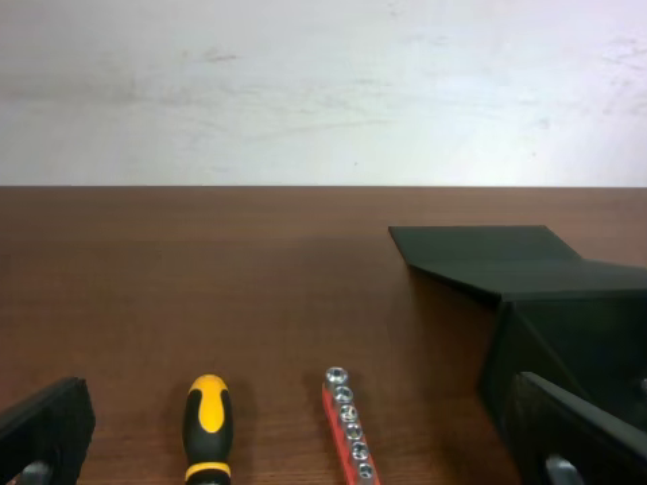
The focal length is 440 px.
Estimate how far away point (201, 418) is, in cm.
25.2
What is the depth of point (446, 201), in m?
0.61
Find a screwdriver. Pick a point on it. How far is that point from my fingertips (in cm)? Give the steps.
Where the fingertips would meet: at (297, 398), depth ~ 9.5 cm
Screwdriver: at (209, 429), depth ~ 24.6 cm
Ahead = object depth - fingertip depth = 24.6 - 9.5 = 15.1 cm
Right of the fingertips ~ -5.1 cm
Down from the fingertips ~ 7.1 cm
Straight-line distance = sqrt(ahead**2 + right**2 + down**2) = sqrt(15.1**2 + (-5.1)**2 + 7.1**2) = 17.4 cm
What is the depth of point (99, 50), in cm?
51.0
